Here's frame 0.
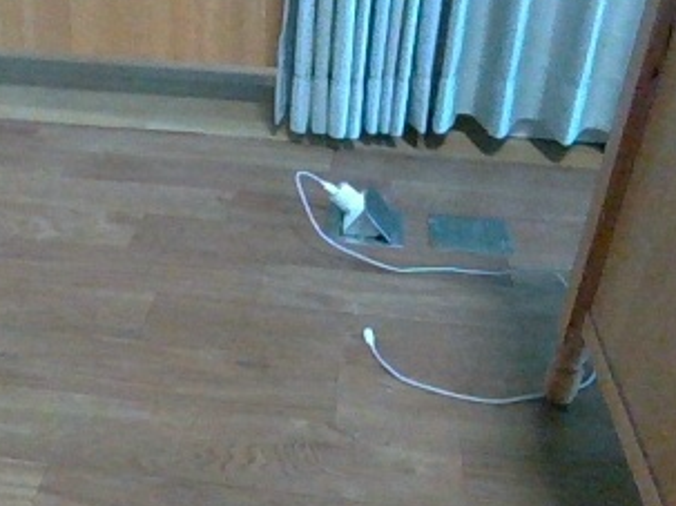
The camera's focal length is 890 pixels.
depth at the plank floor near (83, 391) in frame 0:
1.00m
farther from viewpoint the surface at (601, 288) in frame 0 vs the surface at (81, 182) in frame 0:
the surface at (81, 182) in frame 0
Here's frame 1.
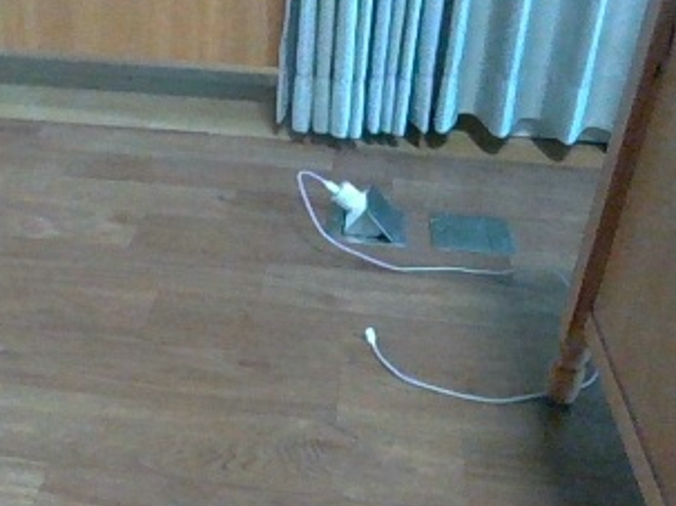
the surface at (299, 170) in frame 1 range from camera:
1.60m
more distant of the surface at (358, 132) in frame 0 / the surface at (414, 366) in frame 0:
the surface at (358, 132) in frame 0
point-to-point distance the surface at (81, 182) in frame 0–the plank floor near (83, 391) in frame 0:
0.57m
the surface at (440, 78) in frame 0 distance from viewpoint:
1.71m
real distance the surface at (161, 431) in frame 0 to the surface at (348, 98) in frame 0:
0.89m
